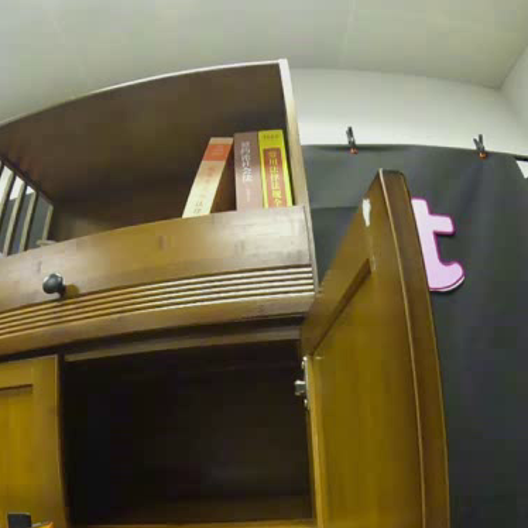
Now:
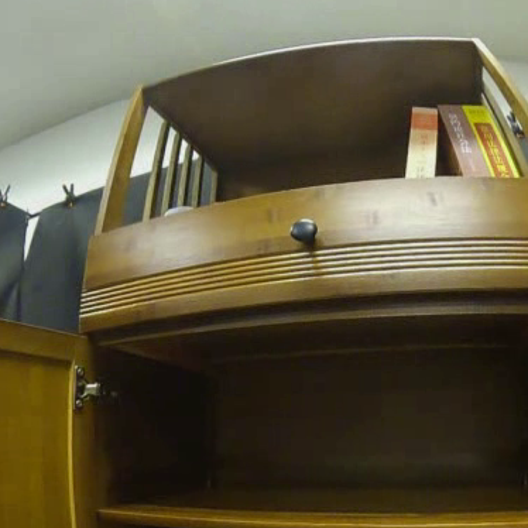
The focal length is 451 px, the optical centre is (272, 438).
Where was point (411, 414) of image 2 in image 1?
[209, 430]
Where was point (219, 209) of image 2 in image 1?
[4, 262]
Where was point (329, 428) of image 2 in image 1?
[136, 446]
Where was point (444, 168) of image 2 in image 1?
[221, 200]
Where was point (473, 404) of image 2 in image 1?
[267, 418]
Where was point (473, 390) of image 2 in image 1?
[267, 404]
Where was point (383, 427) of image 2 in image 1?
[184, 443]
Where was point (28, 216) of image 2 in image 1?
out of view
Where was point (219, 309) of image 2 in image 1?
out of view
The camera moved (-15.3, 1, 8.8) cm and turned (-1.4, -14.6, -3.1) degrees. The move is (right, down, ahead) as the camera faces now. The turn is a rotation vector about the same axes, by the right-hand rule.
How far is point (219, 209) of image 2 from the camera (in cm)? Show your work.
Match in image 1: (4, 262)
Lens distortion: too large to triangulate
Depth by eye ≈ 47.6 cm
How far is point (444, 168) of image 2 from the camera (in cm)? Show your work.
Match in image 1: (221, 200)
Lens distortion: too large to triangulate
Depth by eye ≈ 55.6 cm
